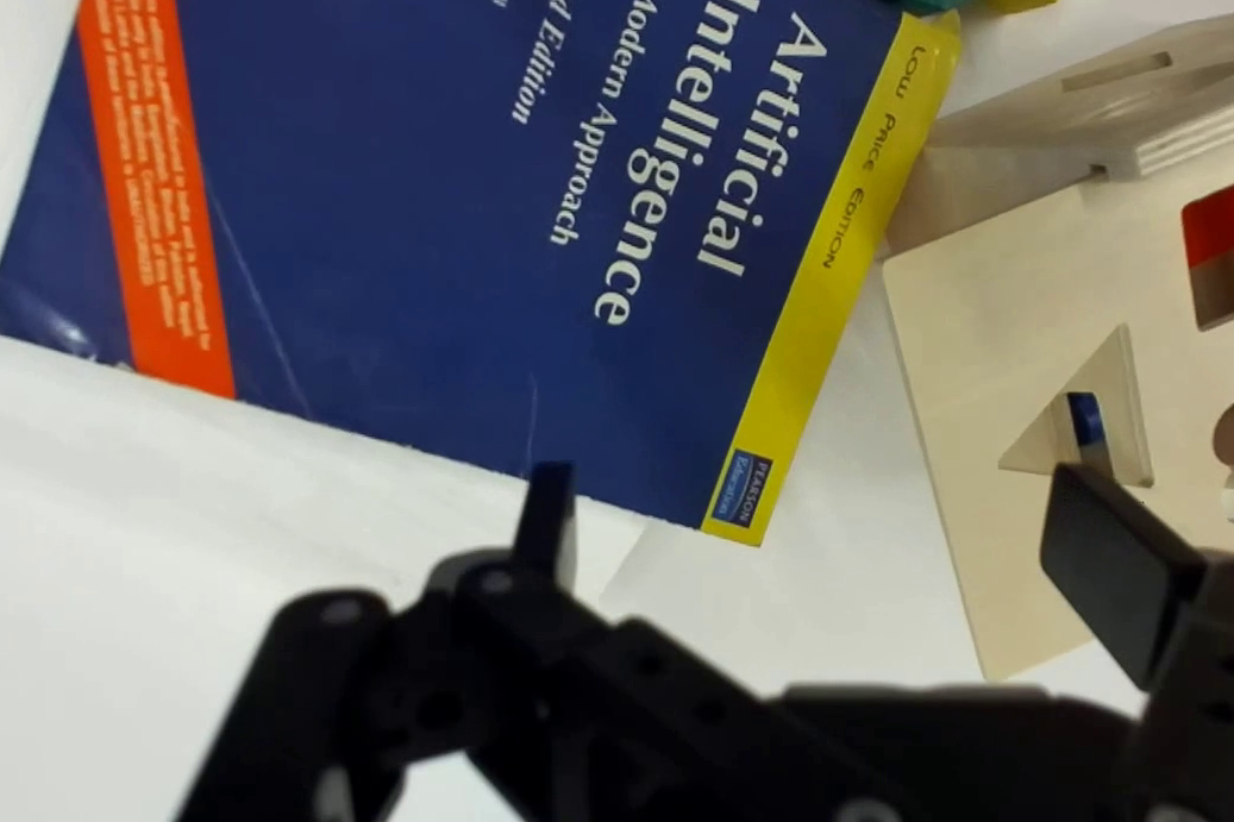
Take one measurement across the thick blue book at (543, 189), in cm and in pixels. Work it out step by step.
True span ≈ 24.2 cm
Edge pixels: (66, 55), (863, 279)
Apparent span = √((863 − 66)² + (279 − 55)²) = 828 px
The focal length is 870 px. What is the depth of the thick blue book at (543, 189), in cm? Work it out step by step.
Distance from the camera = focal length × true span ÷ apparent span = 870 × 24.2 ÷ 828 = 25.4 cm
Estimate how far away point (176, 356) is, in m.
0.245
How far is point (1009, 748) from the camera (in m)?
0.088
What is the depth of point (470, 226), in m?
0.265
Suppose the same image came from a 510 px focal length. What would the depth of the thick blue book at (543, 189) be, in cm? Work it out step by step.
Distance from the camera = focal length × true span ÷ apparent span = 510 × 24.2 ÷ 828 = 14.9 cm
